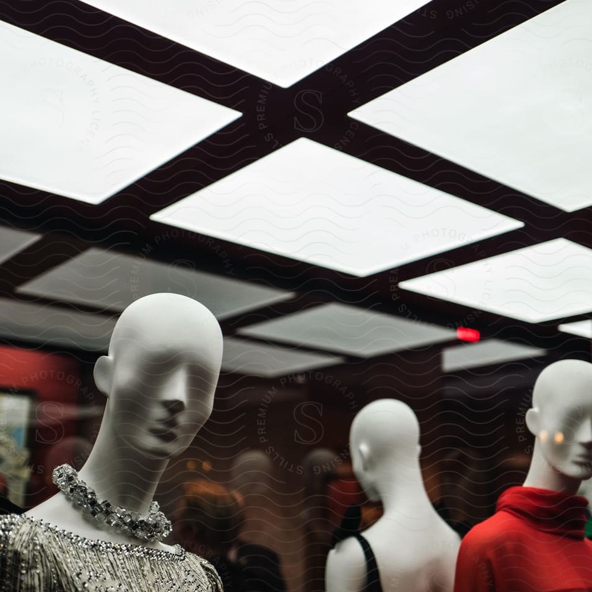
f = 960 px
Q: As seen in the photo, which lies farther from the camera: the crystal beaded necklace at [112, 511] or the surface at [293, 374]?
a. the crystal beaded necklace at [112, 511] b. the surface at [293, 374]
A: b.
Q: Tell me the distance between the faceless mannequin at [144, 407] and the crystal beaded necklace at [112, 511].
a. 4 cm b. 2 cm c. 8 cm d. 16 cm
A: d.
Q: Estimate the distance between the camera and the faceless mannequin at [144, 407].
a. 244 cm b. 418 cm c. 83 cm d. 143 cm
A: d.
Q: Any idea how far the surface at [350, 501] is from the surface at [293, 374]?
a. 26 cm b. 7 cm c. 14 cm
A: a.
